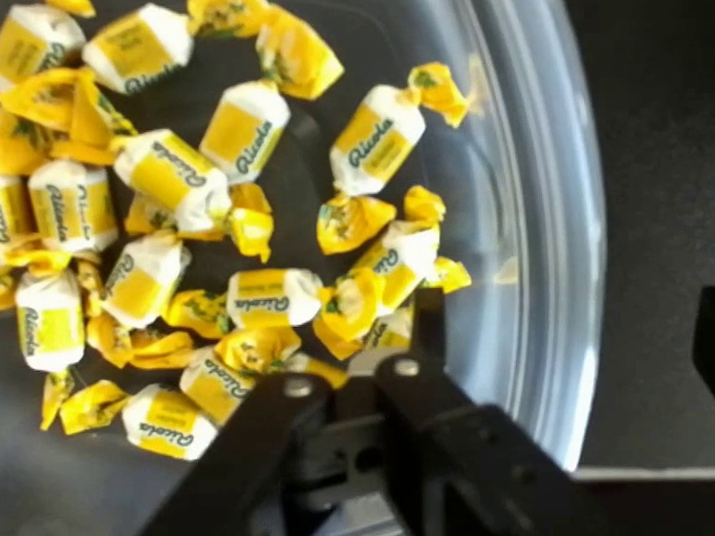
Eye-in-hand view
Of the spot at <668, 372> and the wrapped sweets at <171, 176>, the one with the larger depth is the spot at <668, 372>.
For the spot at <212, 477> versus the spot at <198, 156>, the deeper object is the spot at <198, 156>.
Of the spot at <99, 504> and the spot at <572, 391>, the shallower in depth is the spot at <572, 391>.
